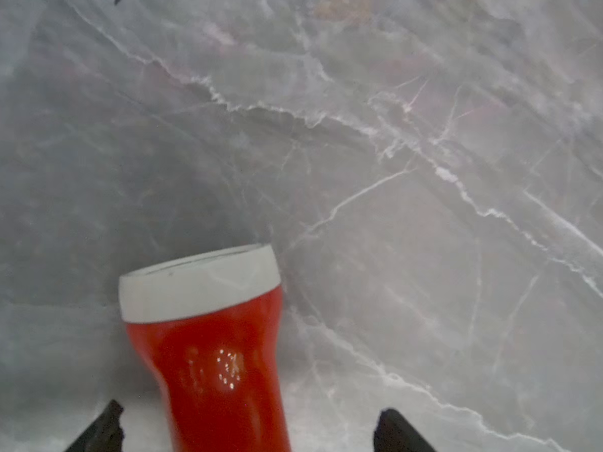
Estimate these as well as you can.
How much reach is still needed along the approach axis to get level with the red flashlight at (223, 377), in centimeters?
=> 0.7 cm
